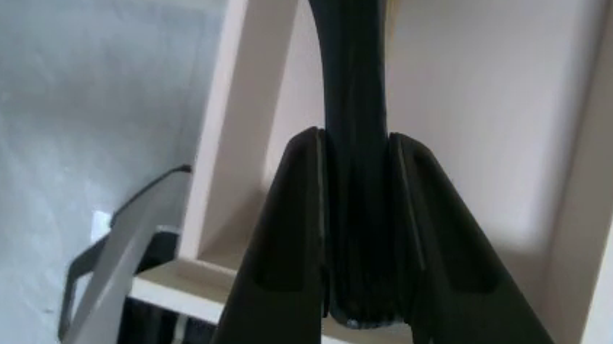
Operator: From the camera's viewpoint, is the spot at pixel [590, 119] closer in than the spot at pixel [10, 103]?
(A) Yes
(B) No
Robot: A
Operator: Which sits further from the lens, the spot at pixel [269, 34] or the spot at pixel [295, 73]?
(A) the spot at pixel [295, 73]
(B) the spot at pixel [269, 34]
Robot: A
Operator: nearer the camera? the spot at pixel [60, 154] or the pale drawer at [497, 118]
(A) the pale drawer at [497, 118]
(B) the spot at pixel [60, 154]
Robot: A
